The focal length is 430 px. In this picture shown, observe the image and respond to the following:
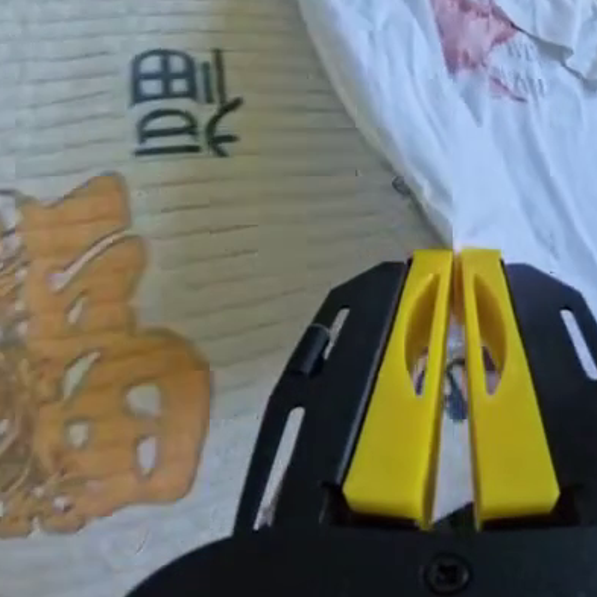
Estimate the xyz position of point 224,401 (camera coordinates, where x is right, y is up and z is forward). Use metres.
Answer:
(-0.051, -0.066, 0.284)

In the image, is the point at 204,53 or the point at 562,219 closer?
the point at 204,53

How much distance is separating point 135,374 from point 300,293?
12.3 cm

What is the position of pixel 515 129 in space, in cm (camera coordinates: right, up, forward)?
(21.8, 17.6, 37.9)

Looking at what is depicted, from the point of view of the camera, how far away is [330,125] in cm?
32.6

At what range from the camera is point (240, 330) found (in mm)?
294

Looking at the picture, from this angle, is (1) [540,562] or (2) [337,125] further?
(2) [337,125]

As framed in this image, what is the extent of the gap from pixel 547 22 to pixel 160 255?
550 millimetres

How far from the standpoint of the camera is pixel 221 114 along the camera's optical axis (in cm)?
30.2

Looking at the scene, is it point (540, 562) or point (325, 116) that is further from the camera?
point (325, 116)

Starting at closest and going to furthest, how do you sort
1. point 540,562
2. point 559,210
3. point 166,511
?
1. point 540,562
2. point 166,511
3. point 559,210

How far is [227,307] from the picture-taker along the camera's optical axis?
29.3 cm

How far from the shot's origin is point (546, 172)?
1.269ft

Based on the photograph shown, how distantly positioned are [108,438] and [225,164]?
0.195 meters

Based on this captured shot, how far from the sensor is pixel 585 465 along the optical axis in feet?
0.186

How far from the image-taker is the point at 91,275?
0.894 feet

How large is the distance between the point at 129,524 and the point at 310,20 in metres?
0.396

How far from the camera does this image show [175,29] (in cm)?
29.6

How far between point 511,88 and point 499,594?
1.565 ft

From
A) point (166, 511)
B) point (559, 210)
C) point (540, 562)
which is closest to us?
point (540, 562)

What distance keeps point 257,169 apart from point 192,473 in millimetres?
209

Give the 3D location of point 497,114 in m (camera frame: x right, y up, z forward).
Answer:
(0.194, 0.188, 0.374)

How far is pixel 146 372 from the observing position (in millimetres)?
276
